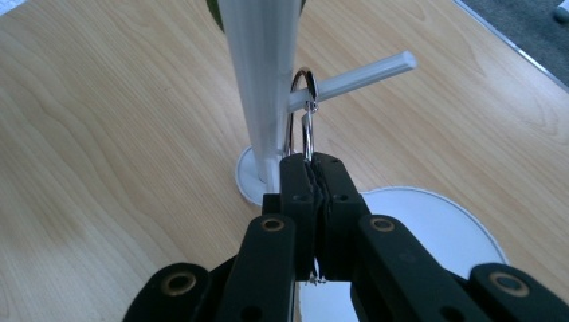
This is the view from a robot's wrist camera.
delta depth point (424, 31) vs point (529, 243)? [inches] Roughly is fine. Just about 2 inches.
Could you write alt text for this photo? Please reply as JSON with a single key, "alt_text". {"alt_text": "Black gripper fingers near a metal ring hanging on a peg of a white stand, above a light wood-grain surface"}
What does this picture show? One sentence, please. A black gripper reaches toward shiny metal rings by a peg on a white upright stand, with a light wood-grain surface below.
What is the depth value of the post at pixel (265, 81)? [inches] Roughly is fine. 4 inches, roughly.
What is the depth value of point (349, 266)? [inches] Roughly is fine. 3 inches or so.
How far into the scene is point (517, 211), counting from the camera? [inches] Roughly is fine. Close to 10 inches.
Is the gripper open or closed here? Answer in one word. Closed
